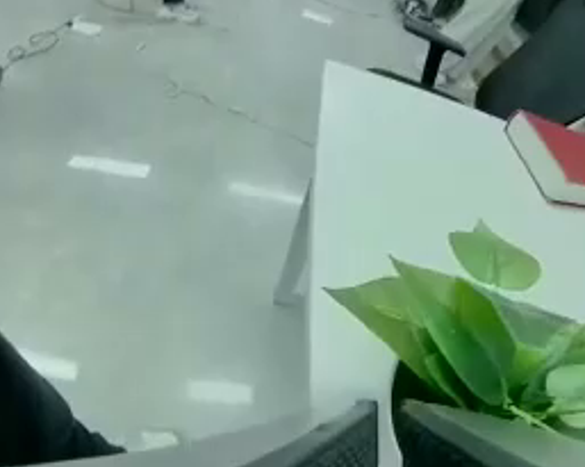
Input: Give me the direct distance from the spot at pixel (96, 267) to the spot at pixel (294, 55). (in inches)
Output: 61.0
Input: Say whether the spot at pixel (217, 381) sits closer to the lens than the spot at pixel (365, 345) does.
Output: No
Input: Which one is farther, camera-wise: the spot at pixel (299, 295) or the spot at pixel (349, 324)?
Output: spot at pixel (299, 295)
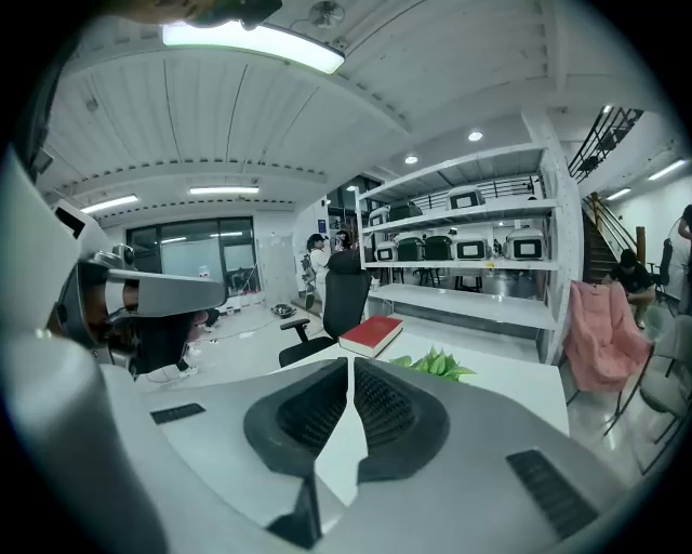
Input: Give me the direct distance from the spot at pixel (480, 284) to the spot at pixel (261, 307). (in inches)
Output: 198.6
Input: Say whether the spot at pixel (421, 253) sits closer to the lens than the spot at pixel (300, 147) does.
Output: Yes
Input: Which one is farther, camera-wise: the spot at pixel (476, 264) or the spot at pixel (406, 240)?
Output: spot at pixel (406, 240)
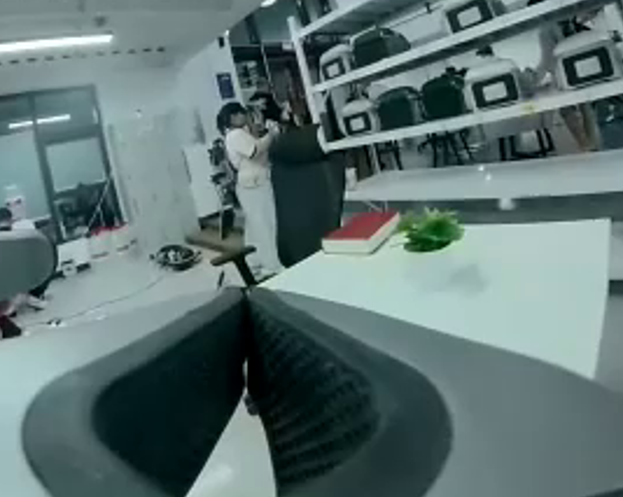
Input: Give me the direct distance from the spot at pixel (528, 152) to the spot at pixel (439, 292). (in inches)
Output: 136.8
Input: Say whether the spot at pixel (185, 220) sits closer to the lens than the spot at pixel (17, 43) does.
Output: No
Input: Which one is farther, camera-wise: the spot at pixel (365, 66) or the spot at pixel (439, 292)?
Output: spot at pixel (365, 66)
